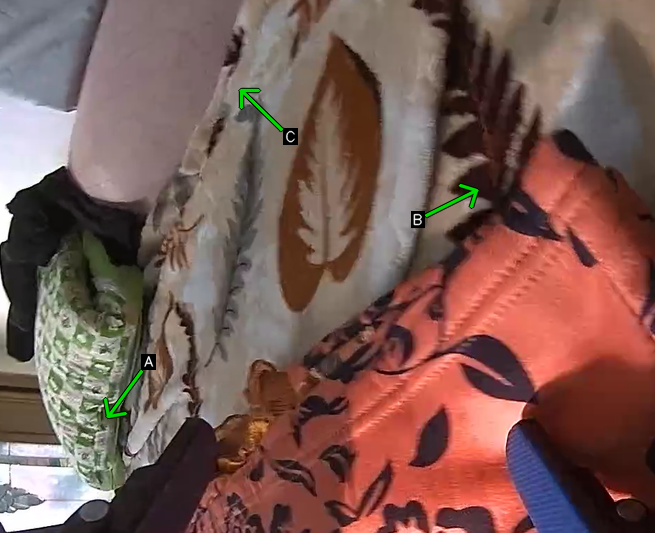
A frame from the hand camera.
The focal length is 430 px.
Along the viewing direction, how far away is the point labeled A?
65.6 cm, roughly.
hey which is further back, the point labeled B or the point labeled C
The point labeled C is further away.
